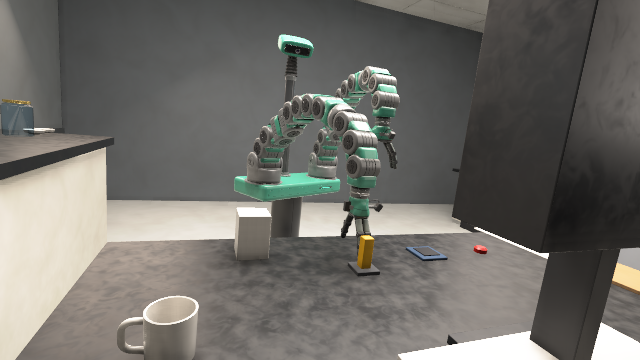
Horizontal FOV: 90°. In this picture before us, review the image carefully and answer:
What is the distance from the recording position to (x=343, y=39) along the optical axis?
456.0 centimetres

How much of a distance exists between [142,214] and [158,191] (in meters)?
0.65

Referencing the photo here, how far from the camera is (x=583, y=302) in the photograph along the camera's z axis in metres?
0.54

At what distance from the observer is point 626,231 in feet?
1.40

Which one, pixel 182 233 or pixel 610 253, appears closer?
pixel 610 253

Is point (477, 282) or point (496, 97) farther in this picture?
point (477, 282)

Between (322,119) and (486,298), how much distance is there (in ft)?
2.32

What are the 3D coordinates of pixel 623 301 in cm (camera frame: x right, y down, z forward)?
(84.1, 33.7, 88.2)

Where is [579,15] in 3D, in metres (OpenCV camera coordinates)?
(0.284, -0.180, 0.348)

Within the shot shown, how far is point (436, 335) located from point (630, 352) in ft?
1.21

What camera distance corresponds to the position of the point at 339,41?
4.55 meters

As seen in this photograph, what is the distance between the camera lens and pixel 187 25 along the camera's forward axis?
3.89 metres

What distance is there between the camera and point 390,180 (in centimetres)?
526.4

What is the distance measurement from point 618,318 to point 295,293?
80.0cm

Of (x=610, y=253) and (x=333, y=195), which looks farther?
(x=333, y=195)

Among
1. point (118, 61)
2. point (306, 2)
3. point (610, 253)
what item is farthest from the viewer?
point (306, 2)

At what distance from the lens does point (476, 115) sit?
476mm

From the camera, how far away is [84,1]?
352.2cm

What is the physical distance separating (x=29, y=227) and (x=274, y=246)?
1.25 meters

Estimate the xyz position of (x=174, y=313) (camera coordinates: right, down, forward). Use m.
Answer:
(-0.249, 0.228, 0.544)

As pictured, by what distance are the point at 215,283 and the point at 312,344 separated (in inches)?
11.87

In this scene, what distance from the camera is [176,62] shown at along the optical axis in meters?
3.93

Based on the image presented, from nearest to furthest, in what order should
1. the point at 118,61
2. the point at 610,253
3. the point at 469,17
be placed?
the point at 610,253 → the point at 118,61 → the point at 469,17
